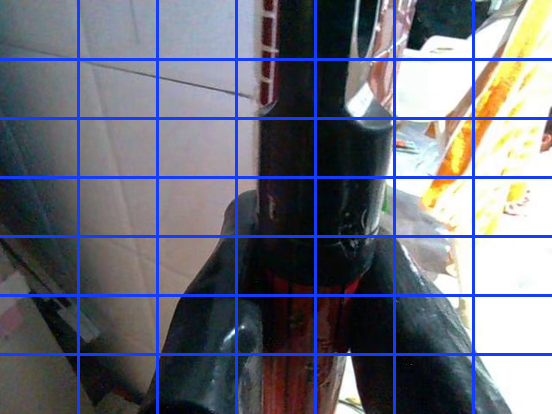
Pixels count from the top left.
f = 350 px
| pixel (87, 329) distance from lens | 64.9cm |
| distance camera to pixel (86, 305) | 63.7cm |
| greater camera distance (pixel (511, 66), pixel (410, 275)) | pixel (511, 66) |
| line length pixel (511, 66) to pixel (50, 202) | 92.6cm |
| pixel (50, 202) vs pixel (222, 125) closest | pixel (222, 125) |
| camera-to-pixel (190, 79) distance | 26.9cm |
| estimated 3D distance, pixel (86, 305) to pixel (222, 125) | 53.2cm |
